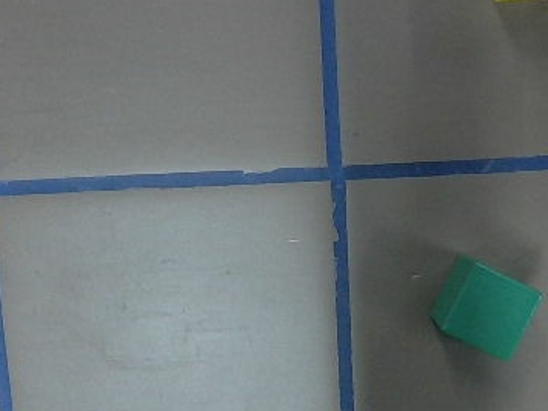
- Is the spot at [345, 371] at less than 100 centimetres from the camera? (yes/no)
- Yes
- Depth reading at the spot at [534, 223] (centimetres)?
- 48.2 centimetres
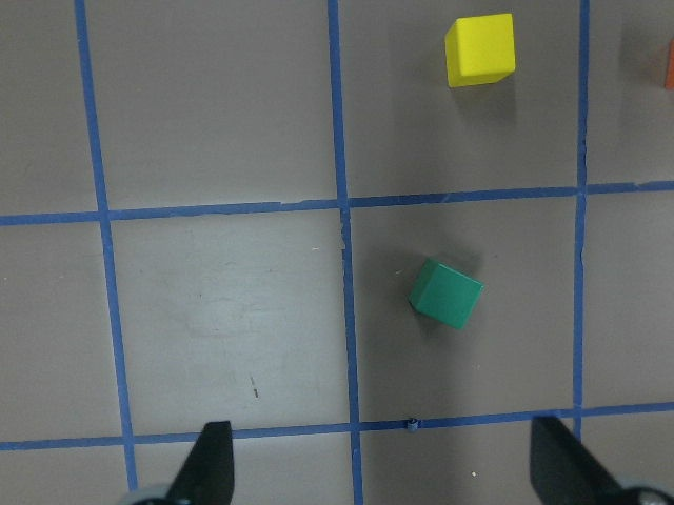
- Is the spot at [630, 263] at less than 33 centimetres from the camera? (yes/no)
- No
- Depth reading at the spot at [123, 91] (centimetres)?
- 47.4 centimetres
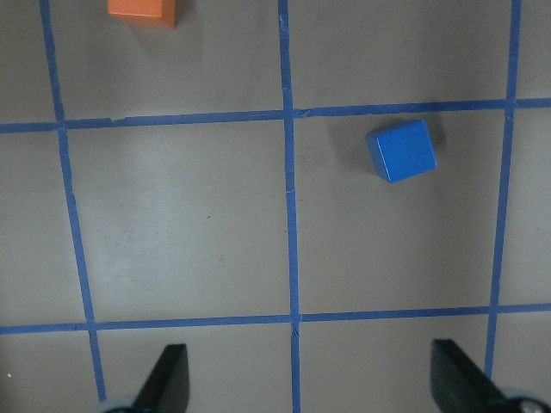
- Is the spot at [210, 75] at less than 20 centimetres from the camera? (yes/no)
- No
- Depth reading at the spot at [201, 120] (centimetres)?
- 42.8 centimetres
